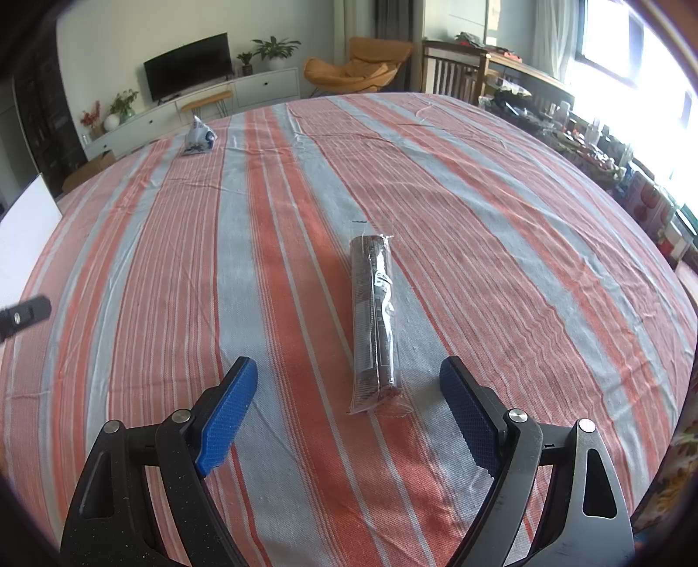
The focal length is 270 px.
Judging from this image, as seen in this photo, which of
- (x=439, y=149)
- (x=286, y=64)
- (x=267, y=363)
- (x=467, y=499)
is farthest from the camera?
(x=286, y=64)

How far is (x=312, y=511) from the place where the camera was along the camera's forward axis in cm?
8.0

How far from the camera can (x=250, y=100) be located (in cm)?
199.2

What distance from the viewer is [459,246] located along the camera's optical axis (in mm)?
168

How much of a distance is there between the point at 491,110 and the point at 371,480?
83.5 centimetres

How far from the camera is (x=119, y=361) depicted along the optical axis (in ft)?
0.387

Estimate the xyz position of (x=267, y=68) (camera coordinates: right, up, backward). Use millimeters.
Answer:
(-749, 2124, -1871)

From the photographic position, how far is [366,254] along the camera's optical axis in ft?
0.475

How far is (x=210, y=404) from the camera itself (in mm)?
76

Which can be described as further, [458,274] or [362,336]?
[458,274]

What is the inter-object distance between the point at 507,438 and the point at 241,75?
297.7cm

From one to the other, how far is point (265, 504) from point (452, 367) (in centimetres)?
9.7

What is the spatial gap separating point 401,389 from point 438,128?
36.5 centimetres

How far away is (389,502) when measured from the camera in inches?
3.22

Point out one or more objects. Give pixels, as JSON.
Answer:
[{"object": "cluttered side table", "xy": [589, 140]}]

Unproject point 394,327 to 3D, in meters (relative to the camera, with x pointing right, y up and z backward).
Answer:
(0.024, -0.019, -0.130)

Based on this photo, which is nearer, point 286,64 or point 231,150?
point 231,150

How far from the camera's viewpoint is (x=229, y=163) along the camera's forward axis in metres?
0.259
